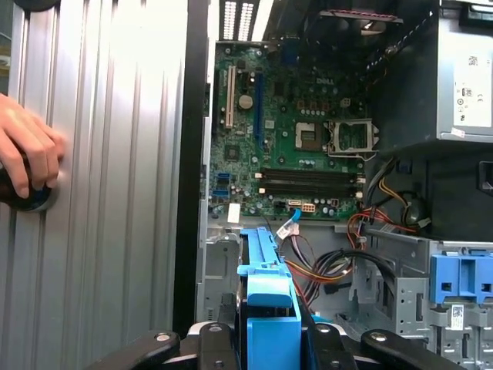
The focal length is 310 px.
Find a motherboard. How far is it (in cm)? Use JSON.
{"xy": [295, 139], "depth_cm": 44.6}
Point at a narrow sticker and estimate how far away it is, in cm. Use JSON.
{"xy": [473, 68], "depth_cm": 32.0}
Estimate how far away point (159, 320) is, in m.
0.440
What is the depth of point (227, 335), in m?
0.105
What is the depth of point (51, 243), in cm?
42.7
